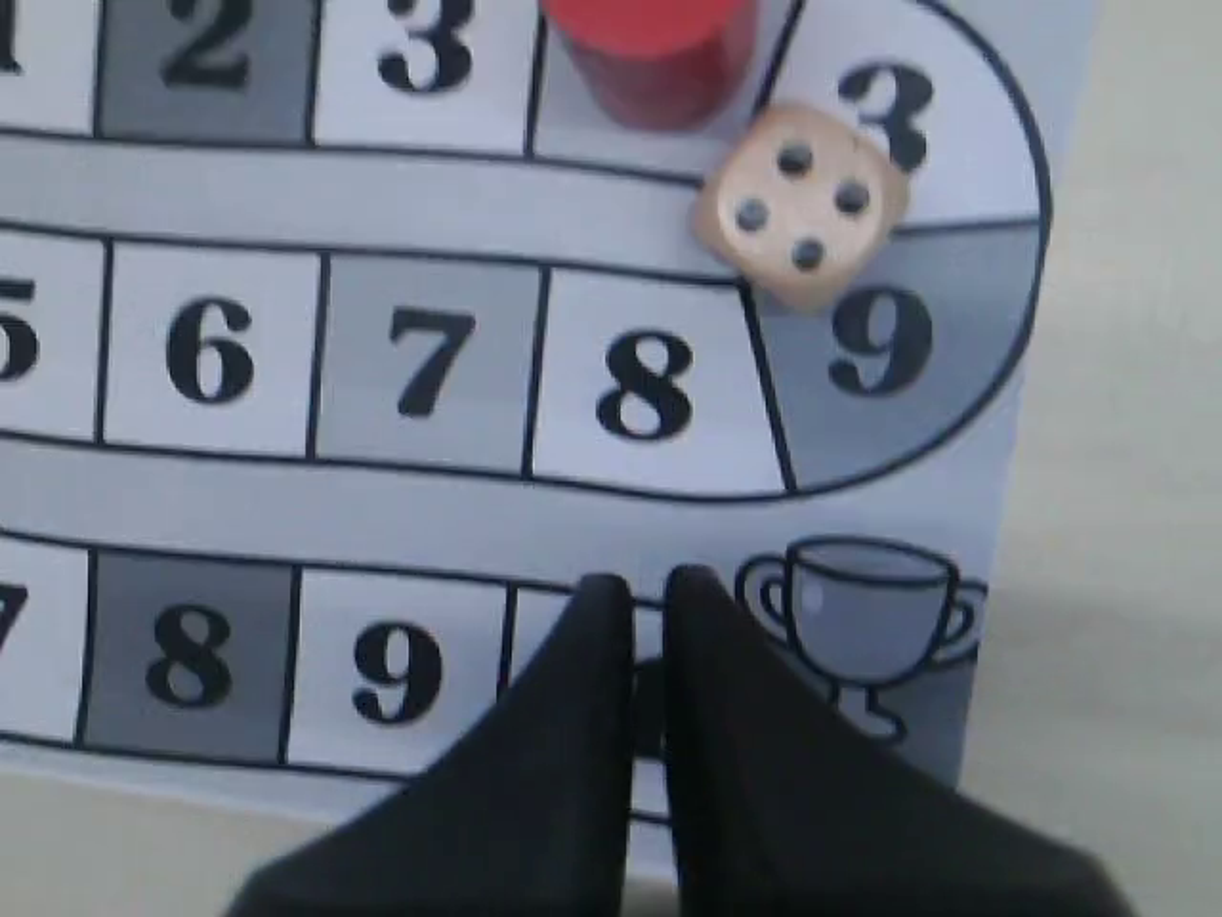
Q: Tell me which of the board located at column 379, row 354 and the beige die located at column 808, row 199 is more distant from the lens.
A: board
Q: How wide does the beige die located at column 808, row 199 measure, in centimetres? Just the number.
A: 2.8
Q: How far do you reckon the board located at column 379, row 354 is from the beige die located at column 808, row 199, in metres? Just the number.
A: 0.093
